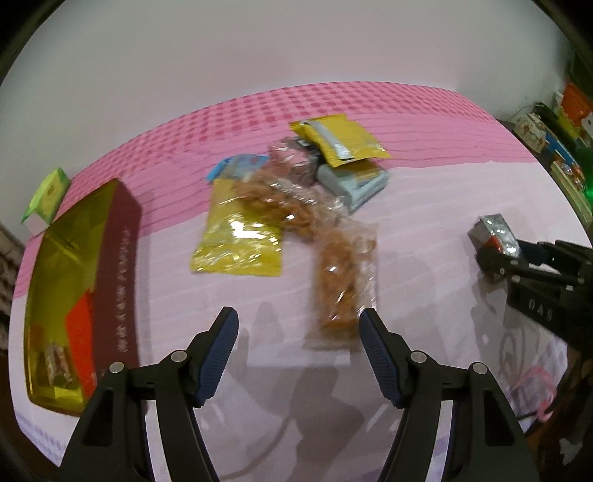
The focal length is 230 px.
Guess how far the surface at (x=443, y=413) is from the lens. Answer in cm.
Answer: ~10.2 cm
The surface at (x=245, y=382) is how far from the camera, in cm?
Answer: ~13.0 cm
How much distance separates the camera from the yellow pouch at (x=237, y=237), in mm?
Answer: ~175 mm
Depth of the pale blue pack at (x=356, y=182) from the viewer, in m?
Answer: ~0.190 m
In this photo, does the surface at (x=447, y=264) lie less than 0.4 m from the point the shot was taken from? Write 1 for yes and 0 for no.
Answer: 1
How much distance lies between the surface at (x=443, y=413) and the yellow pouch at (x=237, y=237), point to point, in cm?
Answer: ~20.5 cm
